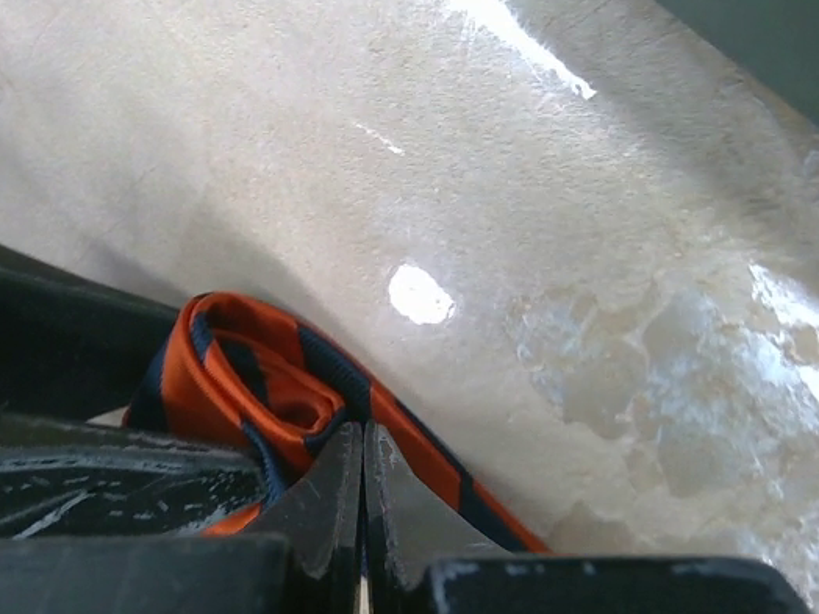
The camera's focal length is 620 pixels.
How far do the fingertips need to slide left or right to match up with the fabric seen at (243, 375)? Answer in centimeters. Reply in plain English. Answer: Best guess: 3 centimeters left.
